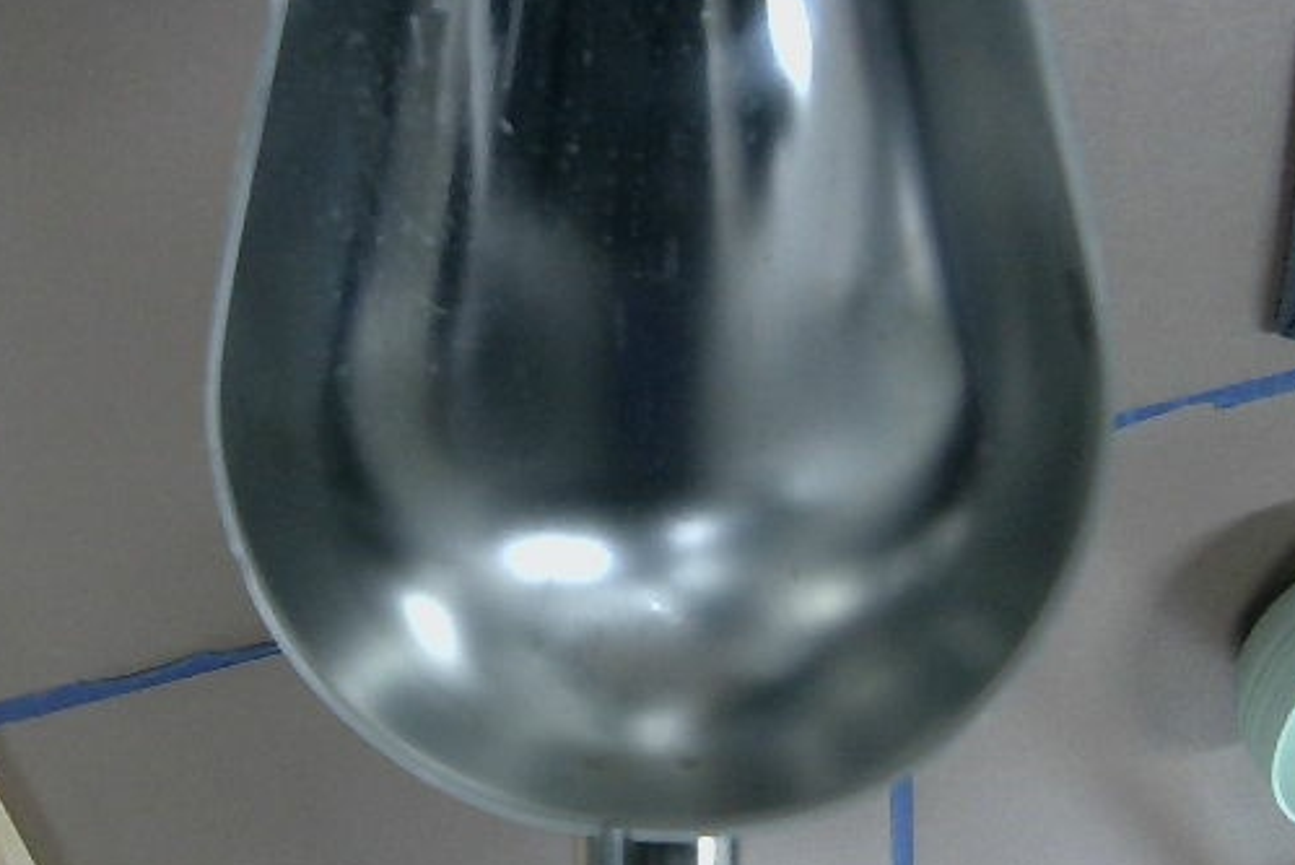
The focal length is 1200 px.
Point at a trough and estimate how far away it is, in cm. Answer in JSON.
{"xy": [665, 276], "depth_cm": 13.4}
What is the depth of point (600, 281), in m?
0.13
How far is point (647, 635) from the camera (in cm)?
12.6
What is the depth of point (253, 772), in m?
0.44
